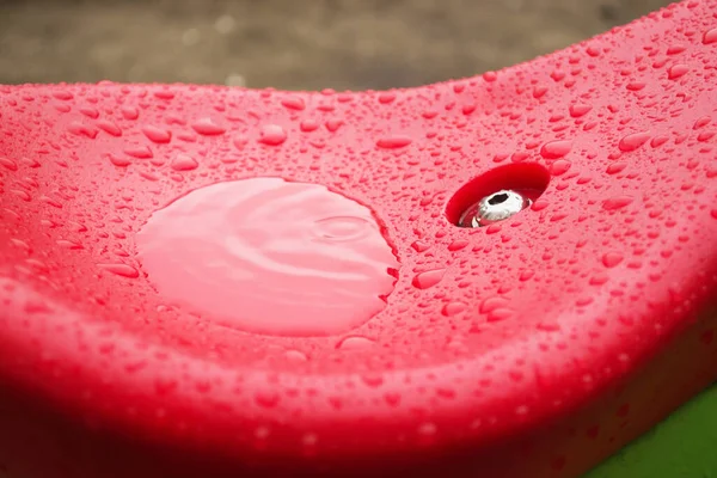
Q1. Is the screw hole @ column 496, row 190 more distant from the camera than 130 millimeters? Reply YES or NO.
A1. YES

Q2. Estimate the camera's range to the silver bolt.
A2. about 250 millimeters

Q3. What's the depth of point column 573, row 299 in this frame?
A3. about 208 millimeters

